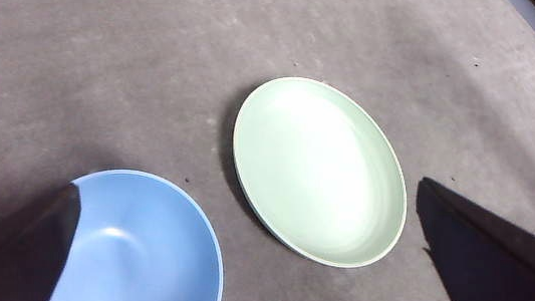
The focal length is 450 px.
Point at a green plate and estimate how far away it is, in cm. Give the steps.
Location: (319, 173)
Edges: (245, 99), (392, 246)
Apparent size = sqrt((392 - 245)^2 + (246 - 99)^2) = 208 px
True size ≈ 19.6 cm
Distance = focal length * true size / apparent size = 450 * 19.6 / 208 = 42.4 cm
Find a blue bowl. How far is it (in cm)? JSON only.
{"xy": [144, 261], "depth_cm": 34.5}
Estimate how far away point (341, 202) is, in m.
0.463
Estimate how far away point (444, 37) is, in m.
0.748
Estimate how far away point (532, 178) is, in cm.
64.0
